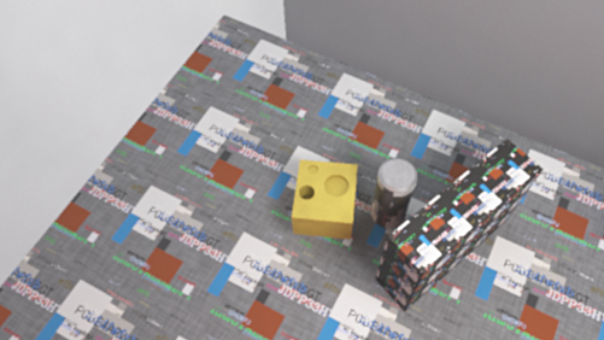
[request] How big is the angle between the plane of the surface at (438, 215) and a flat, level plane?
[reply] 0°
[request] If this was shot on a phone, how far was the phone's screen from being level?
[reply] 28°
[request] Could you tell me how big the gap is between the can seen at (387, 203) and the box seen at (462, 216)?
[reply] 0.039 metres
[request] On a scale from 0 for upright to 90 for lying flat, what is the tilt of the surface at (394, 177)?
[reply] 90°
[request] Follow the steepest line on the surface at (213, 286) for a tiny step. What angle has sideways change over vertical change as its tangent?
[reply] 90°
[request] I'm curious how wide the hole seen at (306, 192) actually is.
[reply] 0.024 metres
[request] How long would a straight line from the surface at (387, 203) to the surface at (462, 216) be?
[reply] 0.127 metres
